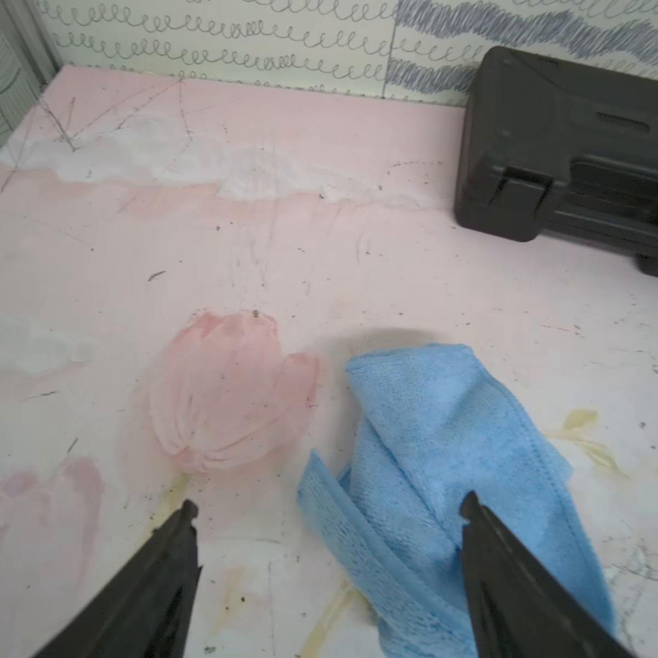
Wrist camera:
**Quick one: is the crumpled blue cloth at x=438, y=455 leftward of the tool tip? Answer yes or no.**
No.

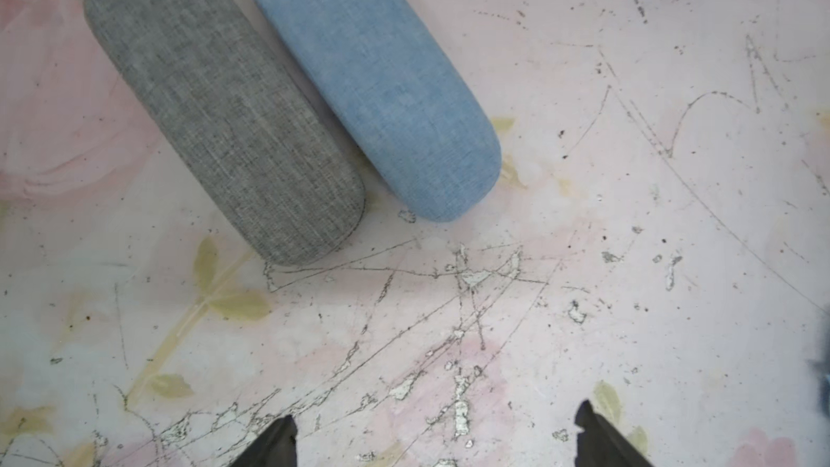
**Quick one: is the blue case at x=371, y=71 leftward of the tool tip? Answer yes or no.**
Yes.

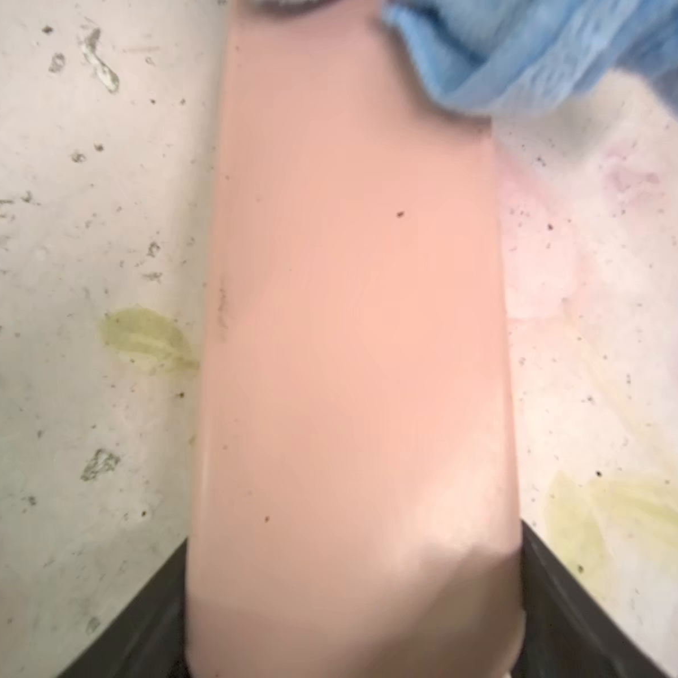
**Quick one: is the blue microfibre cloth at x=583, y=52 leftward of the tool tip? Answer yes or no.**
No.

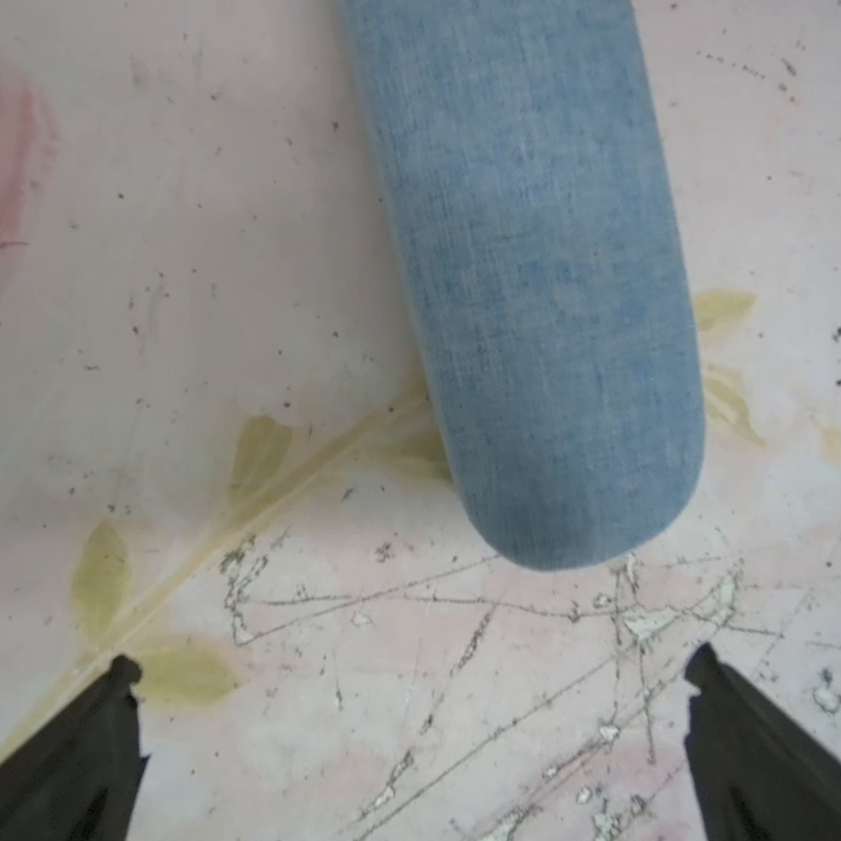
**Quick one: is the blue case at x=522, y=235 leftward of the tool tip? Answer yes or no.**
No.

